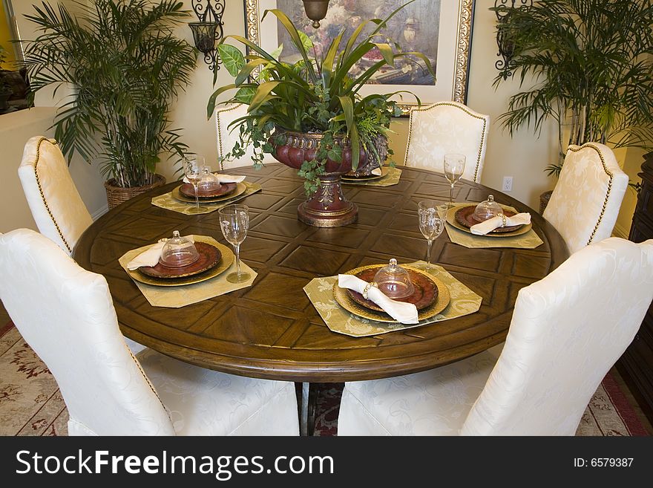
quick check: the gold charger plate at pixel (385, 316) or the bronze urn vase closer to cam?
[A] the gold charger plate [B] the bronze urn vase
A

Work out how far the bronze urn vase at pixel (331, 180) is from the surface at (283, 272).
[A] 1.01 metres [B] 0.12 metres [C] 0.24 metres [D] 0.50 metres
D

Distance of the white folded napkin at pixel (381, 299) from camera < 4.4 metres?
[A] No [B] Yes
B

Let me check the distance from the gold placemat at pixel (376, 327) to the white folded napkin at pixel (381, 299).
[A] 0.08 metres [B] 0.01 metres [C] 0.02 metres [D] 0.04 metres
A

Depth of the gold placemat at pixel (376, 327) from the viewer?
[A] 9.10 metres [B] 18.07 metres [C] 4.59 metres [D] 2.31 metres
D

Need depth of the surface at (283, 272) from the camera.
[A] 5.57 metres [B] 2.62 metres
B

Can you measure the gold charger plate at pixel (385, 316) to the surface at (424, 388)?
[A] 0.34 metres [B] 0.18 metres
A

